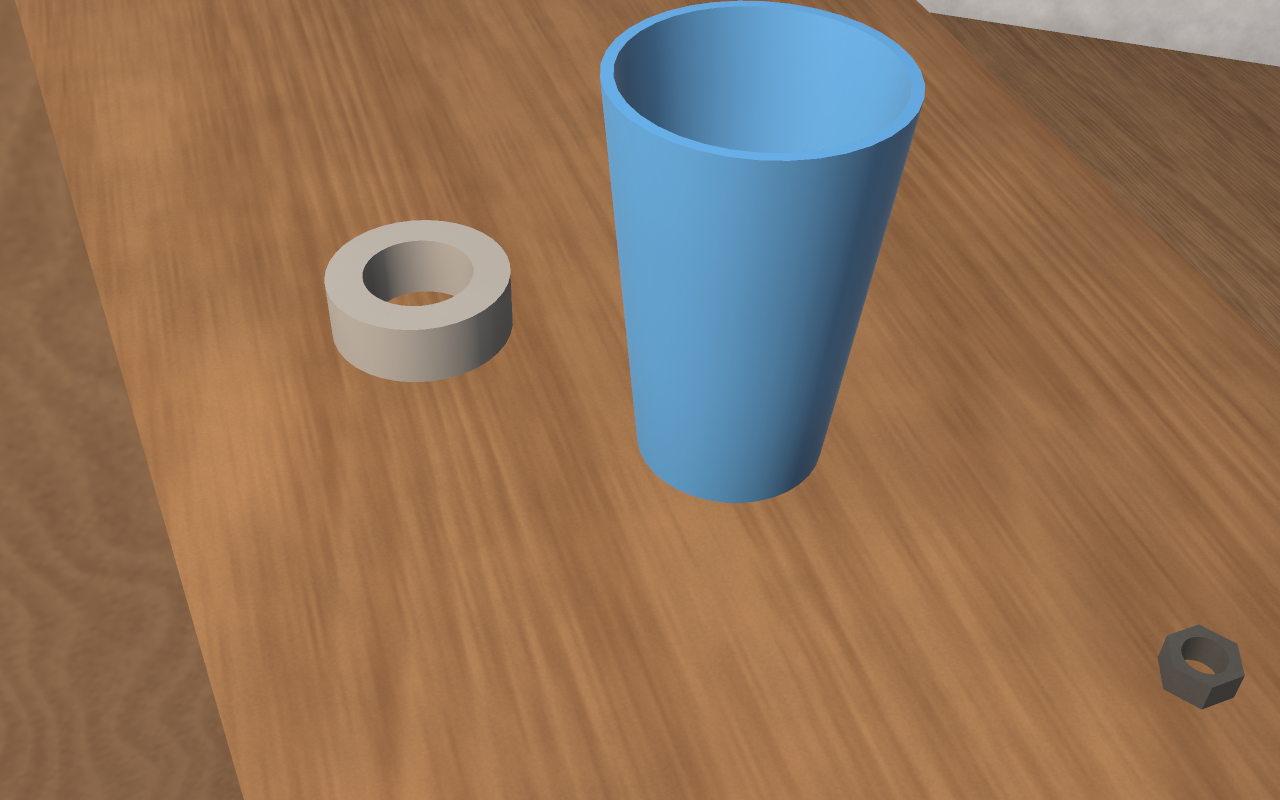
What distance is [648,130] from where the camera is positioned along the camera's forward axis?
29.7cm

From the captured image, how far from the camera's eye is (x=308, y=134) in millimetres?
502

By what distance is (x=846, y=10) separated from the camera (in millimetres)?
586

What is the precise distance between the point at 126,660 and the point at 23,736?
20 millimetres

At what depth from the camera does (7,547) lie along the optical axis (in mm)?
200

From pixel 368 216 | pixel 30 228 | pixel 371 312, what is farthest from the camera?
pixel 368 216

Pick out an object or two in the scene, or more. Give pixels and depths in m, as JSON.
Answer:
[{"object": "cup", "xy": [749, 227], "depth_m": 0.302}]

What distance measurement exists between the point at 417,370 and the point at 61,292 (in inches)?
8.70

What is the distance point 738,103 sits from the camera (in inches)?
14.00

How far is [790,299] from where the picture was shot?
31.9 cm

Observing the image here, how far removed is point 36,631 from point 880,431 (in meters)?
0.241

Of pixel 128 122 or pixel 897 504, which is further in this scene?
pixel 128 122

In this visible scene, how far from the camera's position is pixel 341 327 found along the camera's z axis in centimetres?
40.2

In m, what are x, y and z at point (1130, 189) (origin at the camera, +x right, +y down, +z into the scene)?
(0.721, -0.309, 2.080)

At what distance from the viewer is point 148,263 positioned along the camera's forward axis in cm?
44.3

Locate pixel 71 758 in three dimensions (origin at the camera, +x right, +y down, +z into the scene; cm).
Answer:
(-9.3, 5.9, 23.1)

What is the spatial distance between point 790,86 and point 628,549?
12.2 centimetres

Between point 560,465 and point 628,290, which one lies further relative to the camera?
point 560,465
